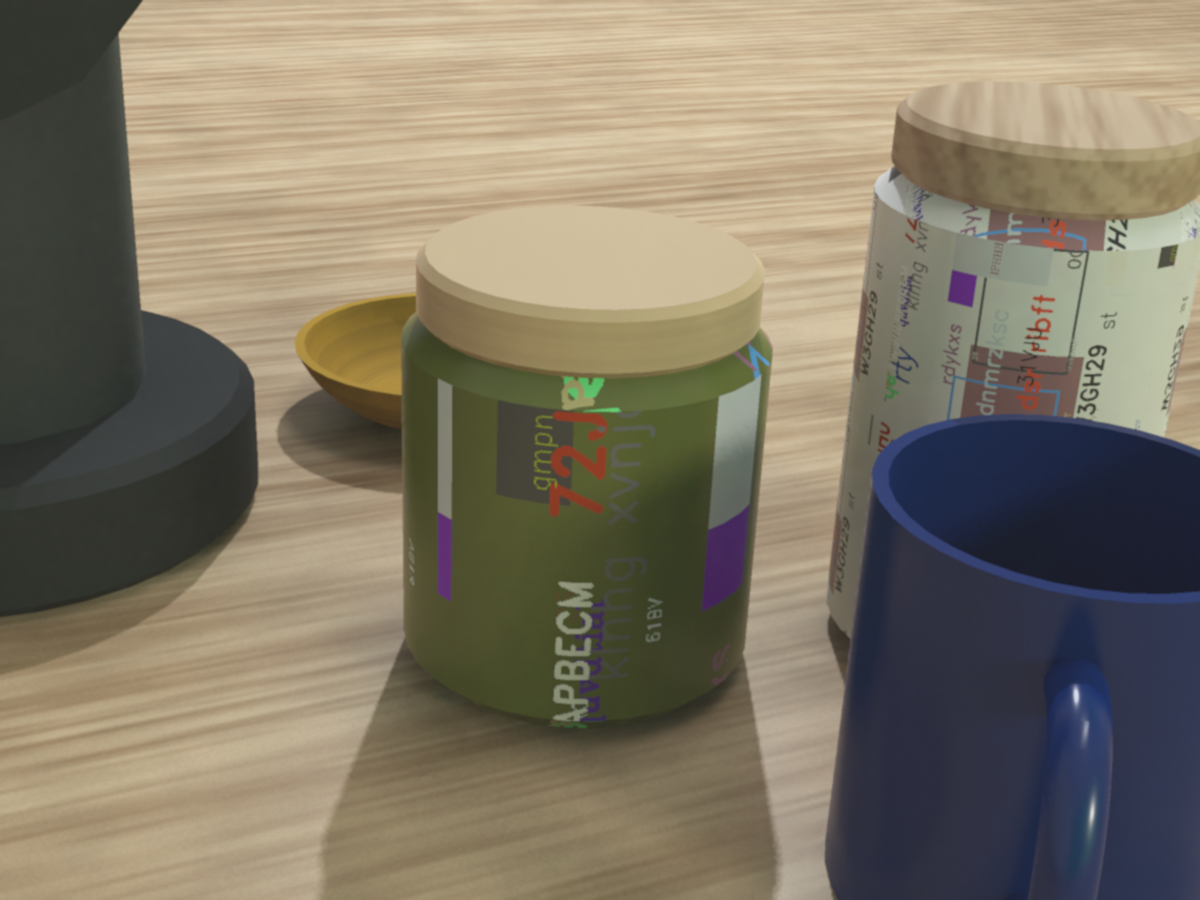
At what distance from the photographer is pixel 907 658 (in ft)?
0.924

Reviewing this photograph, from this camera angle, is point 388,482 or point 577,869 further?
point 388,482

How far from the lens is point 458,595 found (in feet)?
1.166

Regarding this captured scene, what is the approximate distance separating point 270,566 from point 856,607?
0.184 metres

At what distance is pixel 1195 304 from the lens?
656mm

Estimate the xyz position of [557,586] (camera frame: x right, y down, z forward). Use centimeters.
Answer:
(-0.9, 2.9, 34.4)

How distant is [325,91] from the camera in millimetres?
937

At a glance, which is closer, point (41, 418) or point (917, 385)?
point (917, 385)

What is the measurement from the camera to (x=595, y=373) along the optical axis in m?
0.327

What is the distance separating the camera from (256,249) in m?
0.668

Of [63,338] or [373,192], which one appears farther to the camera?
[373,192]

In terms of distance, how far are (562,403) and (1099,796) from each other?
5.31 inches

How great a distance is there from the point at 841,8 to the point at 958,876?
109.0cm

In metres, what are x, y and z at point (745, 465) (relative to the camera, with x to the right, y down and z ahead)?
(0.032, 0.003, 0.353)

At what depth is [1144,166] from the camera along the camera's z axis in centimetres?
32.9

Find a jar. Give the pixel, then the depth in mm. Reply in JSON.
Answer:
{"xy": [581, 460], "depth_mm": 331}

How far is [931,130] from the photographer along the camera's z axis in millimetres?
342
